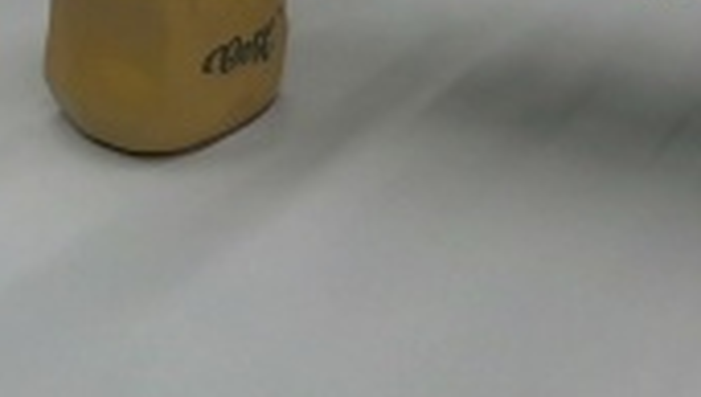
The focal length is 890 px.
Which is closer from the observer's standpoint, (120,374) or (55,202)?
(120,374)

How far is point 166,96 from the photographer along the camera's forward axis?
0.28m

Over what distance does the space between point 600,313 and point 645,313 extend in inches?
0.50

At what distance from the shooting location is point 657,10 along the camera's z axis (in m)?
0.43

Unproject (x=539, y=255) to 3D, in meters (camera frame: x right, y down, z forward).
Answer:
(0.055, 0.017, 0.269)

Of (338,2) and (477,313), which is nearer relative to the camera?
(477,313)

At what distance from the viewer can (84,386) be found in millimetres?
209

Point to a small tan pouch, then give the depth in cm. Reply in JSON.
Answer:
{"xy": [166, 6], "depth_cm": 26.4}

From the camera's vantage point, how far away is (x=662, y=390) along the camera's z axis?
8.98 inches

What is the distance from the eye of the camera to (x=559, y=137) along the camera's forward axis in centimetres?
32.7

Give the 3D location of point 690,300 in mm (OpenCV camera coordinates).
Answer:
(95, 29, 259)

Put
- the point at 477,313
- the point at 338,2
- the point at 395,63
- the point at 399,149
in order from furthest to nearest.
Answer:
the point at 338,2 > the point at 395,63 > the point at 399,149 > the point at 477,313

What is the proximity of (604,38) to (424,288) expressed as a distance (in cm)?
19.8

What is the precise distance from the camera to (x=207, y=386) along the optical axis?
0.21 m

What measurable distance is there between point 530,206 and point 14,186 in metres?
0.16

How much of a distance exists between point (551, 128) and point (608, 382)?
127 millimetres

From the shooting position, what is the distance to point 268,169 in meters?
0.29

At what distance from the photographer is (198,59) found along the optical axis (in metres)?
0.28
